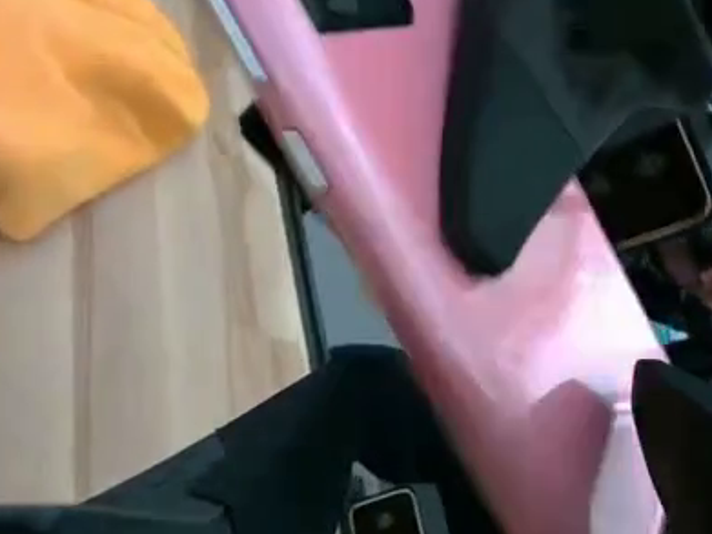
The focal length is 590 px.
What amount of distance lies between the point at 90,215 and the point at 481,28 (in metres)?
0.254

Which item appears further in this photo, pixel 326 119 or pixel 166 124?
pixel 166 124

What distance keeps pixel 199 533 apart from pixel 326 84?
0.061 m

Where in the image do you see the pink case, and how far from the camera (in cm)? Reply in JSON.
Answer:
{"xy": [479, 287], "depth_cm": 9.5}

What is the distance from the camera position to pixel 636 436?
0.109 m

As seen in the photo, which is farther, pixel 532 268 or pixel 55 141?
pixel 55 141

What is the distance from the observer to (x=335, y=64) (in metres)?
0.089

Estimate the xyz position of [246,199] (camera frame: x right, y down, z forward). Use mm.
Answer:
(-71, -44, 409)

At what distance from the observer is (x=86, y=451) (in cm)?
25.2

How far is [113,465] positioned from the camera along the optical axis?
25.8 cm

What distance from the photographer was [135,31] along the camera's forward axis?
341 mm

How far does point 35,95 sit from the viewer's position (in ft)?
0.868

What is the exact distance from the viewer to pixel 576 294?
0.110 m

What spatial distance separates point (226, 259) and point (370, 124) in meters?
0.286

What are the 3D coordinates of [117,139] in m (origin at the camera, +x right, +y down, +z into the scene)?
(-0.112, -0.061, 0.304)

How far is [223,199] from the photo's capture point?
0.389 meters

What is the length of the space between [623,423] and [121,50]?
30.2 cm
